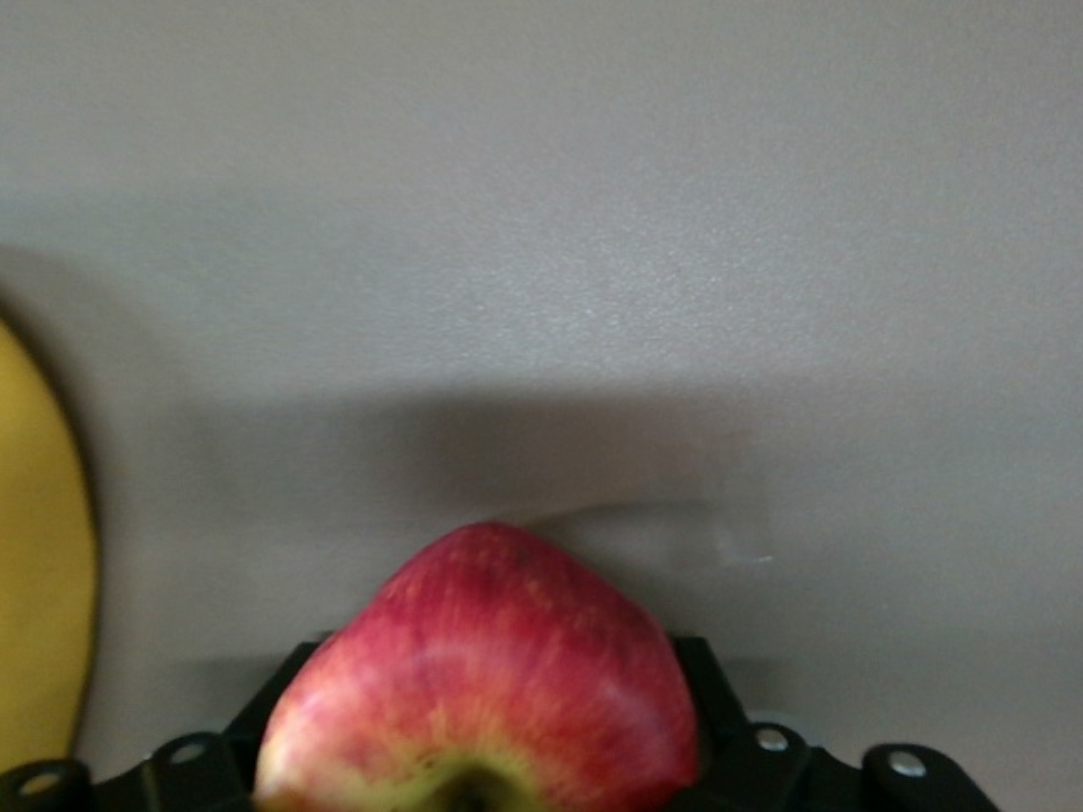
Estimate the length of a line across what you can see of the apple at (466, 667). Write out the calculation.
Real span ≈ 5.9 cm
Opposite edges: (303, 667), (679, 667)
Span in the image = 679 - 303 = 376 px
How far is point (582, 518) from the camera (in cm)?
14.5
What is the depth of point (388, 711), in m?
0.090
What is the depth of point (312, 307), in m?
0.144
